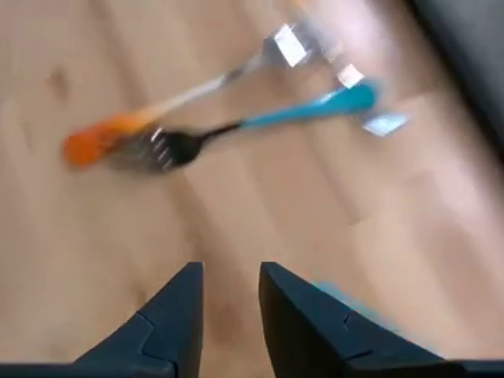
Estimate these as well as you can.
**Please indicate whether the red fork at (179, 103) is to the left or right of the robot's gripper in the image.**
left

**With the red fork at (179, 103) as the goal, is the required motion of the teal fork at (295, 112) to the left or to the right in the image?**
left

